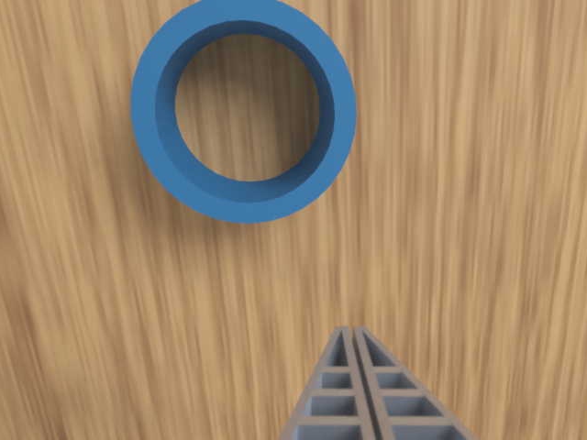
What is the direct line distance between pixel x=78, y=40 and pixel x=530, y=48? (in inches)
Estimated: 9.3 in.
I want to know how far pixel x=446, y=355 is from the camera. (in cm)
Close to 29.0 cm.
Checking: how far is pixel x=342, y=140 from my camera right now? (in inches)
I'd estimate 7.7 in.
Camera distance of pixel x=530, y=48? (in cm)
About 23.7 cm from the camera.
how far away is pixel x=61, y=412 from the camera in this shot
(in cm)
About 27.9 cm.
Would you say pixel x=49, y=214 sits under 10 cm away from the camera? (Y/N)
N
